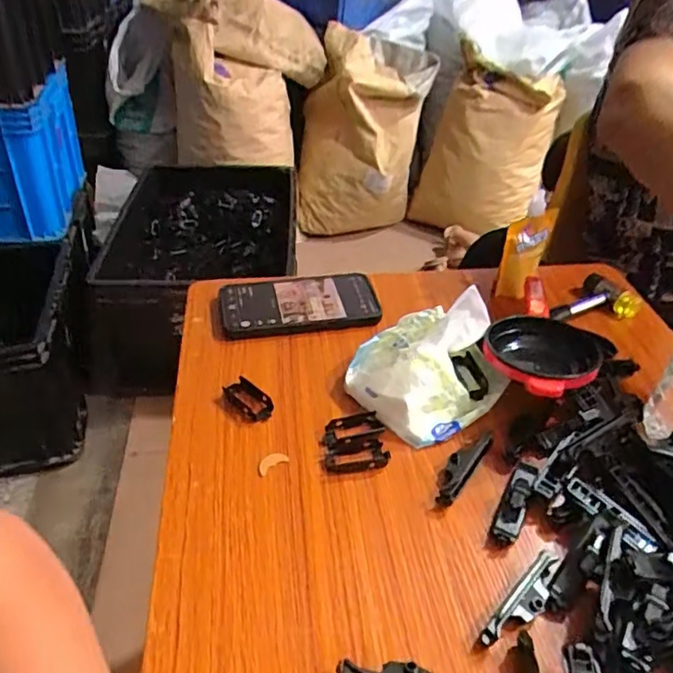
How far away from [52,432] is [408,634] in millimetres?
1307

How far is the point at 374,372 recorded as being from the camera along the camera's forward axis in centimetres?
50.2

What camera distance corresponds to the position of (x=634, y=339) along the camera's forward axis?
61.6 cm

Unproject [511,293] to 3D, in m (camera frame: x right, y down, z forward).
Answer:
(0.192, -0.047, 0.646)

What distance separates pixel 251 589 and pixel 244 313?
11.21 inches

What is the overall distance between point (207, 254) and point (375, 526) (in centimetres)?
122.9

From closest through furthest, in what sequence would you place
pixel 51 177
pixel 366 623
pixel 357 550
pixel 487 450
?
pixel 366 623, pixel 357 550, pixel 487 450, pixel 51 177

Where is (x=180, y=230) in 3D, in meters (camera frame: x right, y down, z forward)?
(-0.414, -0.281, 1.561)

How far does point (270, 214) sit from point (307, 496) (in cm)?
129.4

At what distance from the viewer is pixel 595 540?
385 millimetres

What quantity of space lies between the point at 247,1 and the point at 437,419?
1.25 m

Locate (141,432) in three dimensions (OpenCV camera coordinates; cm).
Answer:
(-42.5, 20.9, 128.2)

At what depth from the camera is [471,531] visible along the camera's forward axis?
1.376 feet

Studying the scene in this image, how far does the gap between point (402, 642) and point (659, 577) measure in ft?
0.53

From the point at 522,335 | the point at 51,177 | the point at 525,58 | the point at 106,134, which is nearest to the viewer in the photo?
the point at 522,335

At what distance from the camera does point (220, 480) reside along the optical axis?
0.45 m

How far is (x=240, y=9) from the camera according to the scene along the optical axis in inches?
54.47

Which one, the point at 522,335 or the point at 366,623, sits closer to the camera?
the point at 366,623

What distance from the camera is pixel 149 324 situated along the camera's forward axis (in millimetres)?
1357

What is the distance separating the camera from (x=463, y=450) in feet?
1.54

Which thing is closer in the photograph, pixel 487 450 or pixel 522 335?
pixel 487 450

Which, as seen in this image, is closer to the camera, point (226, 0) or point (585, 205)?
point (585, 205)

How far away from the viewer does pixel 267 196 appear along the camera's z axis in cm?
164.8
